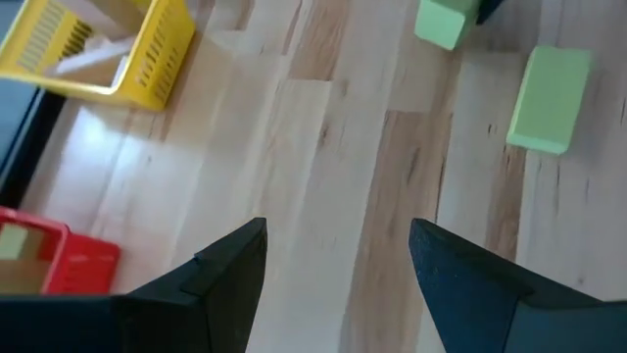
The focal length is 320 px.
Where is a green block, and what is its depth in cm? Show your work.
Position in the image: (558, 67)
Opposite edges: (536, 149), (563, 49)
Apparent size = √((563 − 536)² + (149 − 49)²) = 104 px
Real size ≈ 6.2 cm
Distance = focal length × real size / apparent size = 320 × 6.2 / 104 = 19.1 cm
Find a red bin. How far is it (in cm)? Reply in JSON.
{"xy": [83, 258], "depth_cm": 21.7}
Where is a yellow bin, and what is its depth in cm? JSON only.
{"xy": [46, 35], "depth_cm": 29.5}
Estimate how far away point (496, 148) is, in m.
0.196
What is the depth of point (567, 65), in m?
0.184
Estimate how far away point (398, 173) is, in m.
0.209
